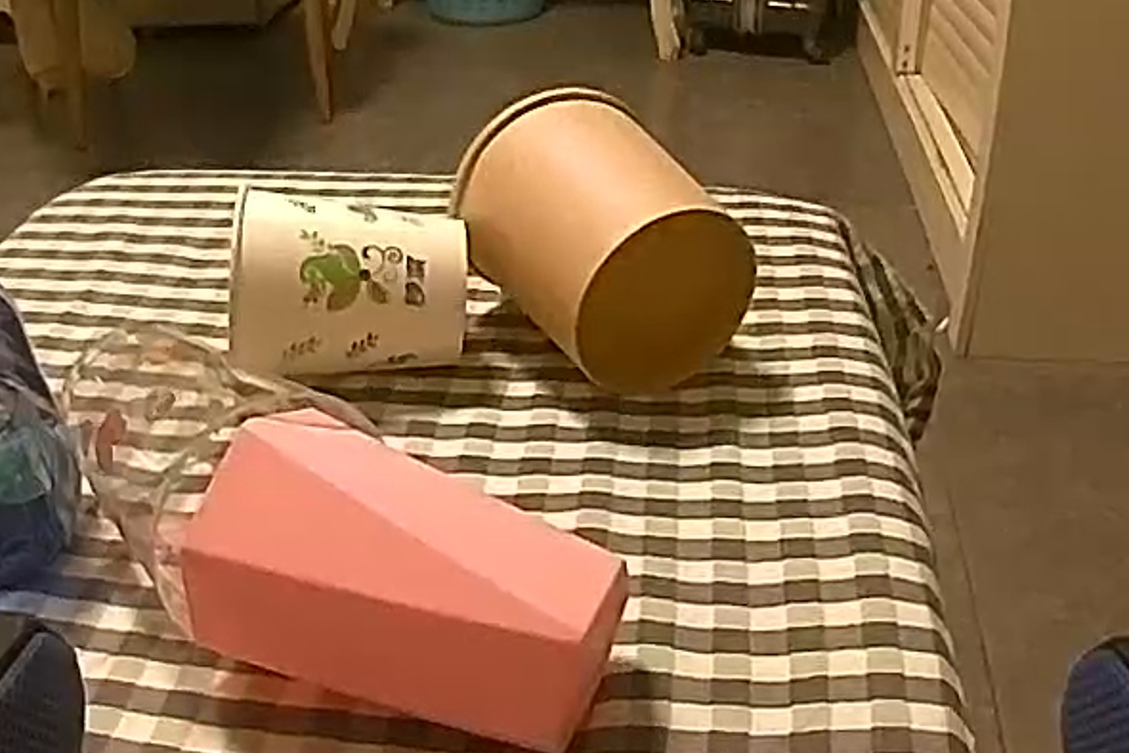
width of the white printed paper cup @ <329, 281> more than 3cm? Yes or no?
yes
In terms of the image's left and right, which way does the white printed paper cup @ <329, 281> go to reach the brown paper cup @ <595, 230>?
right
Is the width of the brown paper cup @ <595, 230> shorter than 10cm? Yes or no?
yes
